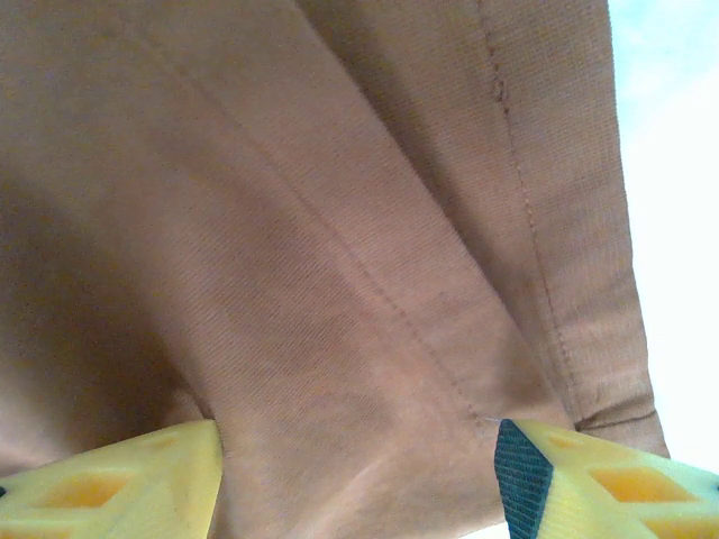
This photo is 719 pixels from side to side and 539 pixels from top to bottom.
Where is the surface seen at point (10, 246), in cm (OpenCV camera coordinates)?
(-6.3, -0.5, 7.8)

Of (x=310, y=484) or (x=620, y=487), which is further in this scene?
(x=310, y=484)

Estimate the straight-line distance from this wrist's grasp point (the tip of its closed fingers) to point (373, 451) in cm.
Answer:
2.1

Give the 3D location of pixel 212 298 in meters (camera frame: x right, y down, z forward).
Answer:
(-0.028, 0.005, 0.085)

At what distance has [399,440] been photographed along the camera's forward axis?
113 millimetres

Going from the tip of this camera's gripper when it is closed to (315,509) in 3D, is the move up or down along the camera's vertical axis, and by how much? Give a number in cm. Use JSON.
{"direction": "down", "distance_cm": 2.6}

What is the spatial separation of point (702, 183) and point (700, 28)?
31 millimetres

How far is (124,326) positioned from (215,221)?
30mm

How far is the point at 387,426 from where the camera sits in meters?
0.11

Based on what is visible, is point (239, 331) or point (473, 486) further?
point (473, 486)

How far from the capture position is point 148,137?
0.253ft

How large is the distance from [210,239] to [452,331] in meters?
0.06

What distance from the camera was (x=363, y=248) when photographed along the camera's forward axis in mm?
88

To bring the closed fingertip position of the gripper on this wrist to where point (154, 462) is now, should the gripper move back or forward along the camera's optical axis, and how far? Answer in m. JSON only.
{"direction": "back", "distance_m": 0.022}

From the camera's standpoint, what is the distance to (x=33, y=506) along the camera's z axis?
2.39 inches

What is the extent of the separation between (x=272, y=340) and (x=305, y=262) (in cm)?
1.8

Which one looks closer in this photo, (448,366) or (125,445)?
(125,445)

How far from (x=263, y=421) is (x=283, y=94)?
0.220 feet

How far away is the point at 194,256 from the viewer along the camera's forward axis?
8.3cm

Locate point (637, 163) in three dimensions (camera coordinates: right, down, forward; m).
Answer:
(0.056, -0.022, 0.089)

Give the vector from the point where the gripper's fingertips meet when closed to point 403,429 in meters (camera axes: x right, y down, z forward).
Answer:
(0.011, 0.004, 0.018)

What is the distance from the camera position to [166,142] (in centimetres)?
7.8

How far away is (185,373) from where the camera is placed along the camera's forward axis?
3.61 inches

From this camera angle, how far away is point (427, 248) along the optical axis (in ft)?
0.29

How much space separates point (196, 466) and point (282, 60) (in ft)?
0.24
